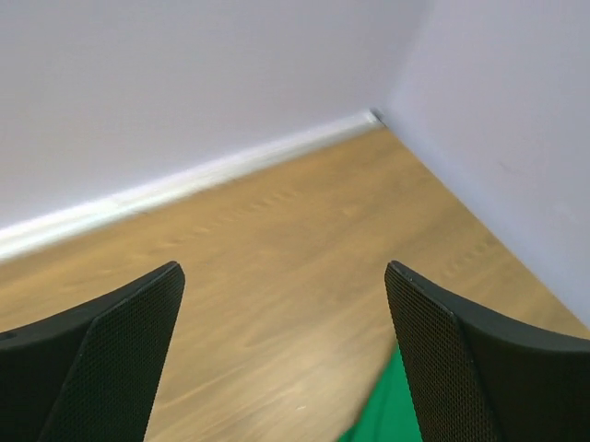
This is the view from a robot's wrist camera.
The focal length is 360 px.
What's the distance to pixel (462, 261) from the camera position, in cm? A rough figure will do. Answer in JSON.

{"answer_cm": 57}

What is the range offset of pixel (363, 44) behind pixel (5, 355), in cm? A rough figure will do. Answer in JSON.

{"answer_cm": 50}

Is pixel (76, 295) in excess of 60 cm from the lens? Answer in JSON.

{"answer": false}

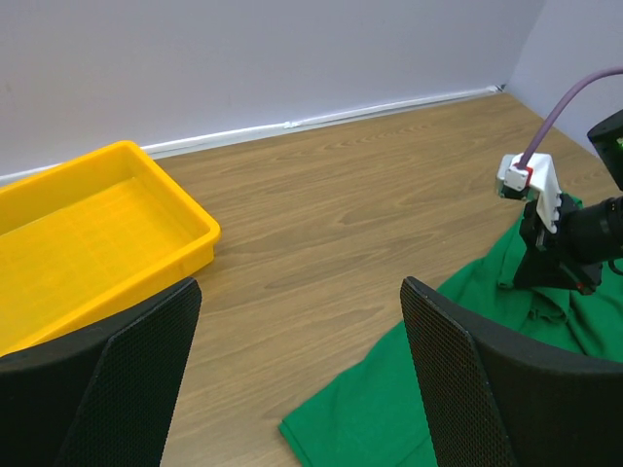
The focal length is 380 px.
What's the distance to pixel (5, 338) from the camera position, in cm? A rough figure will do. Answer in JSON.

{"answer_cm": 42}

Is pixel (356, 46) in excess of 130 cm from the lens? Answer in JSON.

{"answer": false}

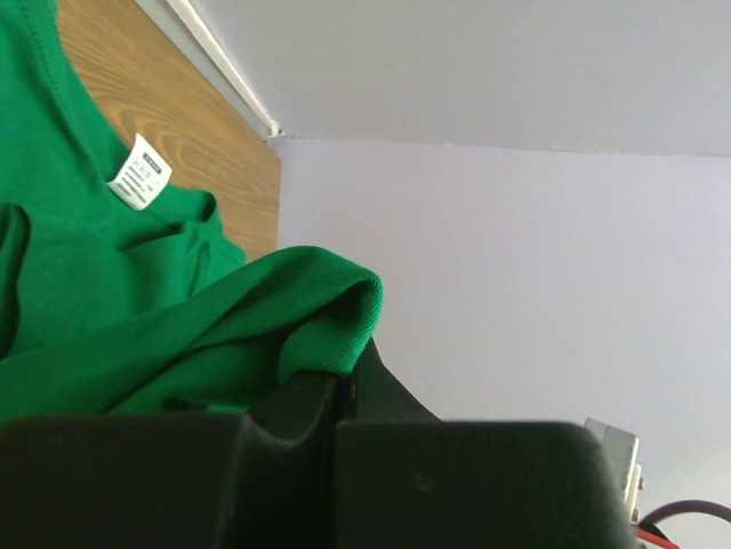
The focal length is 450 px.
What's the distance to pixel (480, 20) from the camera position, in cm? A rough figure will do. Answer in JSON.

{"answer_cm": 31}

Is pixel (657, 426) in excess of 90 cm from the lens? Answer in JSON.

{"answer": false}

